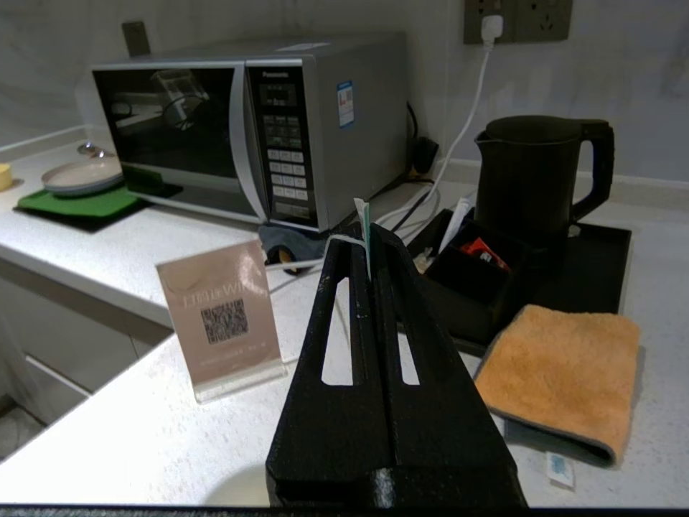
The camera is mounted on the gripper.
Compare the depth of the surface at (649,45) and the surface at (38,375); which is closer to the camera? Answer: surface at (649,45)
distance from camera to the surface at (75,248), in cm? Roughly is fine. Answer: 81
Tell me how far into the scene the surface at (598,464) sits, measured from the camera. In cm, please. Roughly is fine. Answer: 39
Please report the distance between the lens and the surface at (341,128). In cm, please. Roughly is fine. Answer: 70
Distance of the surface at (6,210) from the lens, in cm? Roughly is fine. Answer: 98
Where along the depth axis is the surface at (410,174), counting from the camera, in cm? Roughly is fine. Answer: 96
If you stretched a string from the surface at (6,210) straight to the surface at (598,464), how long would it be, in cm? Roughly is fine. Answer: 116
